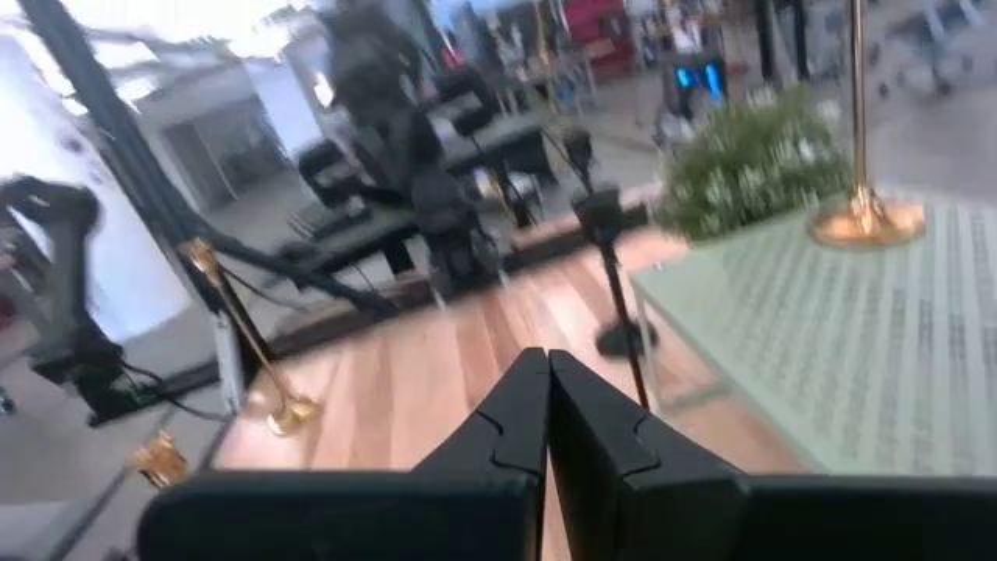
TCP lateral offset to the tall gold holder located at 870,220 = Right: 23.6 cm.
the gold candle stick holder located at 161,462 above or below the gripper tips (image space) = Below.
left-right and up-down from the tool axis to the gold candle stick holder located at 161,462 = Left: 23.8 cm and down: 17.6 cm.
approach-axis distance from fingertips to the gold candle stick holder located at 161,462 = 17.9 cm.
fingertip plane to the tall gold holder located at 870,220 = 23.3 cm.
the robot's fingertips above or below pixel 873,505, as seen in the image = Above.
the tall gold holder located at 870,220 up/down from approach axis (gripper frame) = Down: 2.3 cm.
